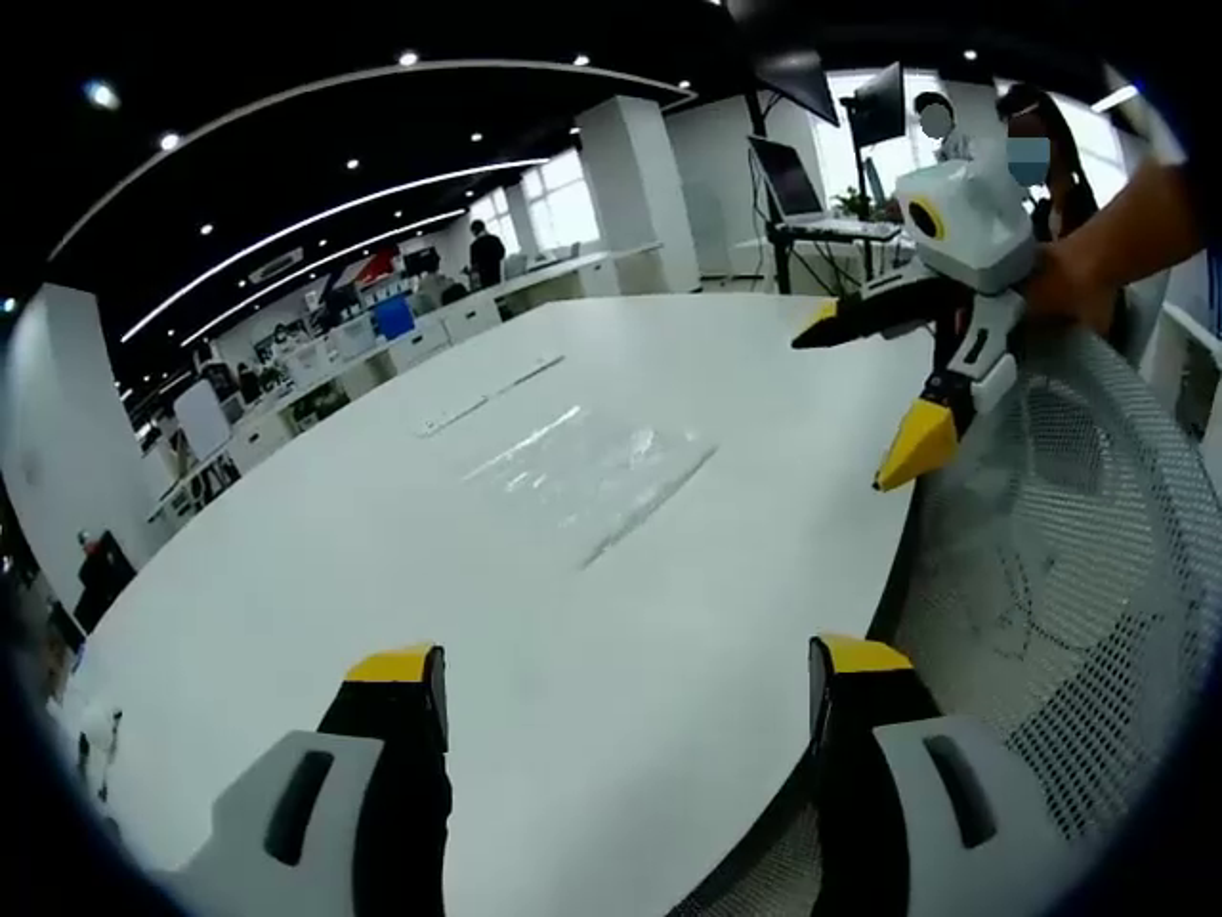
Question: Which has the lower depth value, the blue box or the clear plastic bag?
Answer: The clear plastic bag.

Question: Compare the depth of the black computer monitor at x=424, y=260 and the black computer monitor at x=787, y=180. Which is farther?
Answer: The black computer monitor at x=424, y=260.

